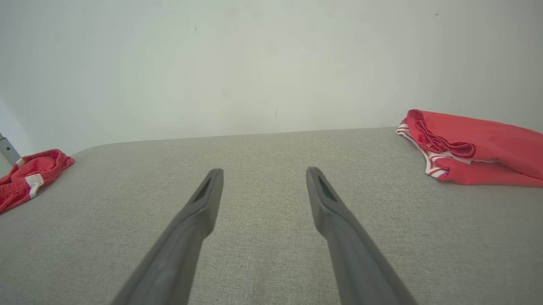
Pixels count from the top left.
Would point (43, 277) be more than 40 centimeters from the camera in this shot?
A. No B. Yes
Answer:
A
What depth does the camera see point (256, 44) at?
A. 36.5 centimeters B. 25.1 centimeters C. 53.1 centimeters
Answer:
C
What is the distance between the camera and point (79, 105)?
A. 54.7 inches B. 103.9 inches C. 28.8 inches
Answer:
C
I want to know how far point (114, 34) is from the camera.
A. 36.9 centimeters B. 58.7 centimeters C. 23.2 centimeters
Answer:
B
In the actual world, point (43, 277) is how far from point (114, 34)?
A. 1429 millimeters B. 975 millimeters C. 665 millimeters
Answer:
C
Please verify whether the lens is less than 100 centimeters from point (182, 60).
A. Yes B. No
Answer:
A
